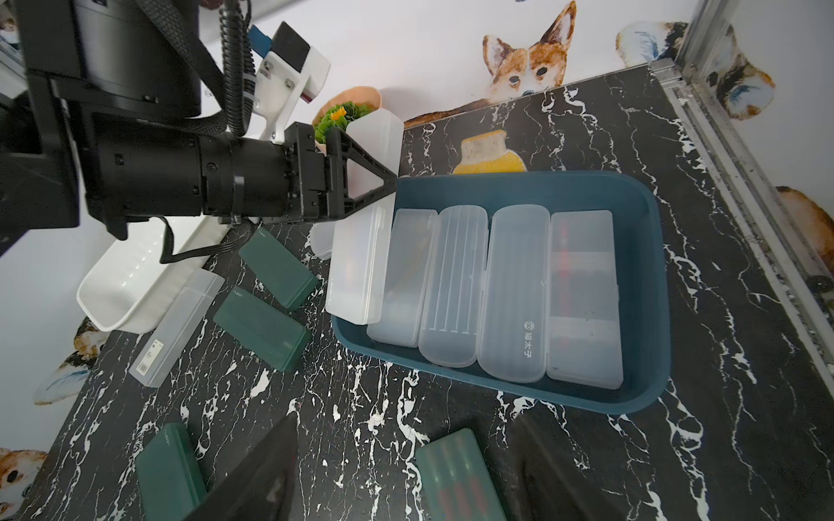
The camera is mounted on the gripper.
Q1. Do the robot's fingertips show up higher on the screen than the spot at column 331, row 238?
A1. no

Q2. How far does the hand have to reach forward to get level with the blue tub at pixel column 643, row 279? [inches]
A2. 7.9

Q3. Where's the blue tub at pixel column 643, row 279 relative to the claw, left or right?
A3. right

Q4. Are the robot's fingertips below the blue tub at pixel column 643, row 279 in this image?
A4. yes

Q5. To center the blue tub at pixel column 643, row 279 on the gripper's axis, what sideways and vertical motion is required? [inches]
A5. right: 9.6; down: 2.3

